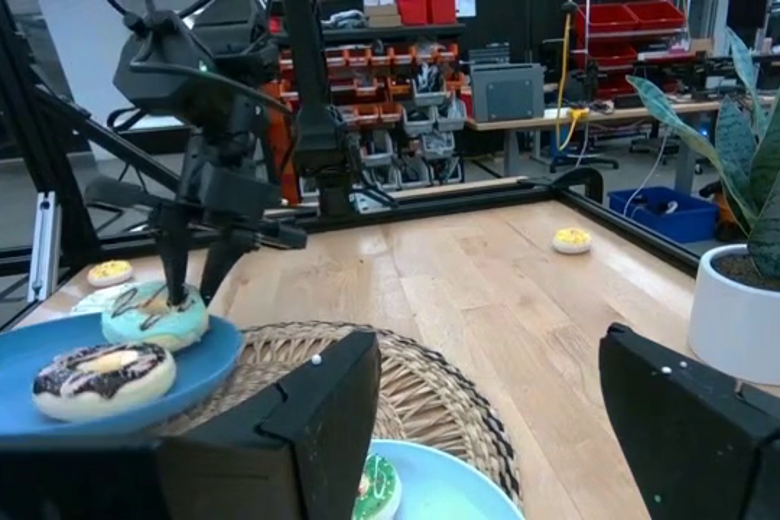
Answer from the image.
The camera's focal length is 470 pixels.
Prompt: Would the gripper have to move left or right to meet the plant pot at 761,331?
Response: right

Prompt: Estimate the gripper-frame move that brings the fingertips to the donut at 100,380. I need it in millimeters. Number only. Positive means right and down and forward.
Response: -241, 125, 165

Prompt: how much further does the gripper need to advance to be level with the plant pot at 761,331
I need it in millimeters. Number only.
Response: 195

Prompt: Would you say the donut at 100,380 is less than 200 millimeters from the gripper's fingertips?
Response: no

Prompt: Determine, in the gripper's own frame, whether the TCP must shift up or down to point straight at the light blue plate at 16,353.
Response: down

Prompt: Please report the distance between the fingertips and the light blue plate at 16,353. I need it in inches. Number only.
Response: 17.3

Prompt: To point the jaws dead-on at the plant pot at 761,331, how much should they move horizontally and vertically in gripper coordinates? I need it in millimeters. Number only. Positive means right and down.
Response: 212, 104

